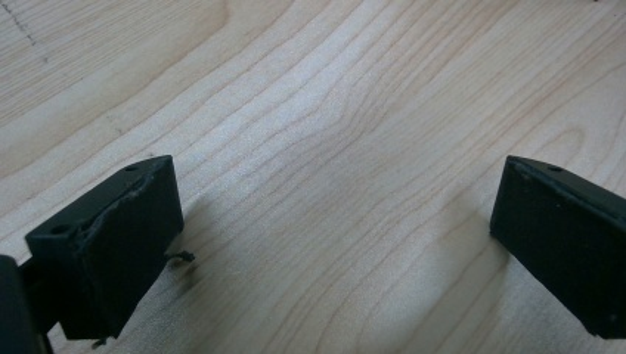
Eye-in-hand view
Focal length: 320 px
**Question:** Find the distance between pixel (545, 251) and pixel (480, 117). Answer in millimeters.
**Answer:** approx. 56 mm

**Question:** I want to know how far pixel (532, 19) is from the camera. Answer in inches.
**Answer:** approx. 5.0 in

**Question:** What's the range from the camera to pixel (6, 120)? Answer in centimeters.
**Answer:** approx. 10.8 cm

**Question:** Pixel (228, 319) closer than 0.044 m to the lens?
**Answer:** no

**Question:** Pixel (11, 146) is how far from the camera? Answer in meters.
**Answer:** approx. 0.104 m

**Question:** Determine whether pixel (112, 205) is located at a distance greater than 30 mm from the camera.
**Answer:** yes

